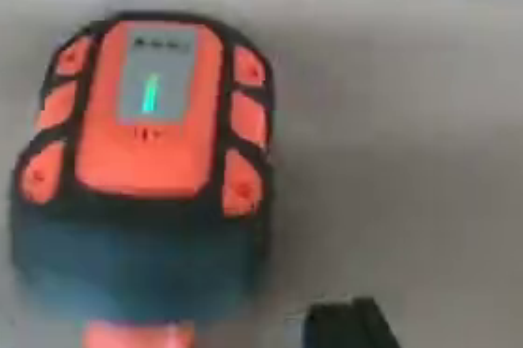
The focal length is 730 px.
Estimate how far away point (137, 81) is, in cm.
20.1
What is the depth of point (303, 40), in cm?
25.3
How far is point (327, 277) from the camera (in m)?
0.27
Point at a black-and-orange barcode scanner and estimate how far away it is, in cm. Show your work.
Pixel: (142, 182)
Opposite edges: (18, 269), (261, 273)
Apparent size = sqrt((261 - 18)^2 + (273 - 269)^2) = 243 px
Real size ≈ 6.0 cm
Depth = focal length * real size / apparent size = 730 * 6.0 / 243 = 18.0 cm
